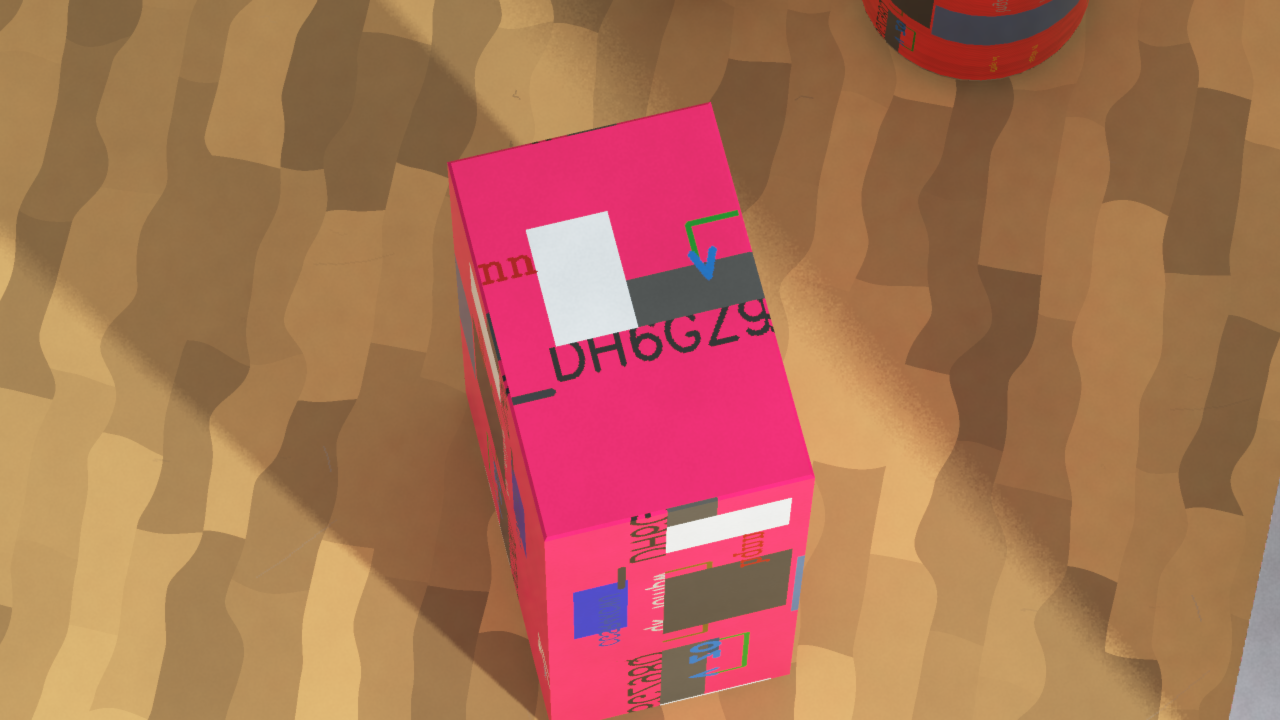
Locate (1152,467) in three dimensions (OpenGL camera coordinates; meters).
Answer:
(0.139, -0.029, -1.305)

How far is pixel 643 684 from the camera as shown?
125.7 cm

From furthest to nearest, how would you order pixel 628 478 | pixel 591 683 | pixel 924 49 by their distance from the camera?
pixel 924 49, pixel 591 683, pixel 628 478

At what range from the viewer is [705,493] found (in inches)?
44.31

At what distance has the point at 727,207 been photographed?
3.773ft

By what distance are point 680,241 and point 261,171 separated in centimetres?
21.9

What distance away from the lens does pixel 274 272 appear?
132.2 cm

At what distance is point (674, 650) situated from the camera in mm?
1234

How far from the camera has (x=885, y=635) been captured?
128.8cm

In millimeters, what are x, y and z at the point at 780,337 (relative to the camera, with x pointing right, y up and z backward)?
(39, 6, -1317)

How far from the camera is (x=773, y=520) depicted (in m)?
1.151

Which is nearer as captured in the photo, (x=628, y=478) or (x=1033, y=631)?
(x=628, y=478)

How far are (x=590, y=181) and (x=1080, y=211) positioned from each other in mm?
223

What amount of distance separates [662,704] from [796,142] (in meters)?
0.167

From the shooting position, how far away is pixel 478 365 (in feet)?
4.007

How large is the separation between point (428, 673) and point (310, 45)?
18.6 centimetres

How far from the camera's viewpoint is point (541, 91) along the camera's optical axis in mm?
1341

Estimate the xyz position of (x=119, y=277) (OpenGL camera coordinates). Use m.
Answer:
(-0.143, 0.023, -1.321)

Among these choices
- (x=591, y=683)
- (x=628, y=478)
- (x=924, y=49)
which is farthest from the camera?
(x=924, y=49)

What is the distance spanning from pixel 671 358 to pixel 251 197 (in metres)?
0.229

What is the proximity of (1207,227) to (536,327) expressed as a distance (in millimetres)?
264
